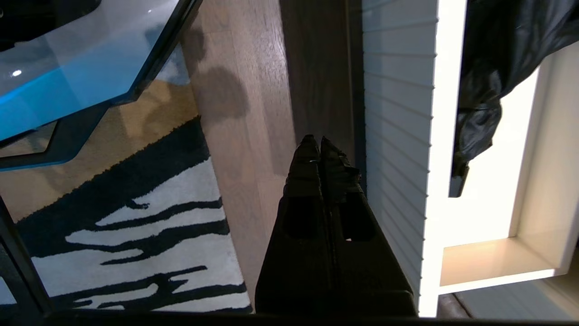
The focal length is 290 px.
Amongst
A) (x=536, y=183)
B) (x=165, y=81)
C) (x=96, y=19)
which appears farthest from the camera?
(x=165, y=81)

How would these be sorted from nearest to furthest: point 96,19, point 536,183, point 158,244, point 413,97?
point 413,97 < point 96,19 < point 536,183 < point 158,244

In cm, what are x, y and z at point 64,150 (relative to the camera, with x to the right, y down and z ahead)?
(-29.0, -1.8, 37.3)

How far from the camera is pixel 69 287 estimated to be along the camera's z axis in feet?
2.238

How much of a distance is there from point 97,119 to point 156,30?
0.475 feet

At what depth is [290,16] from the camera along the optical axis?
0.544 m

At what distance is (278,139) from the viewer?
0.623 m

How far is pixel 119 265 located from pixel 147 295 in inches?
4.22

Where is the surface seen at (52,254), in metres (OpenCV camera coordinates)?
(-0.531, 0.204, 0.649)

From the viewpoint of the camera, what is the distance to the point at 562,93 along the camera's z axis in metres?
0.311

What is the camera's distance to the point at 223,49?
1.807 feet

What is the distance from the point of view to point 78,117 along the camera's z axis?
1.187 ft

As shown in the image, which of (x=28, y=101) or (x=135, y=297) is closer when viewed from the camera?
(x=28, y=101)

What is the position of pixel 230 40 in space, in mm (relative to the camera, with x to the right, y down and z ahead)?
(-111, -231, 547)

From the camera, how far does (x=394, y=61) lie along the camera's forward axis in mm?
245

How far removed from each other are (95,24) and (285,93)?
34.9cm

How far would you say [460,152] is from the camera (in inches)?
11.39

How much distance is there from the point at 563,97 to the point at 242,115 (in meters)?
0.486

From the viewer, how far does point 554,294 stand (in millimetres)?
341

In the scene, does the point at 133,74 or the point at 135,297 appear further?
the point at 135,297

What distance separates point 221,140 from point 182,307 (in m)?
0.461

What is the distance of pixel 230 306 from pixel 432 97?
2.459ft
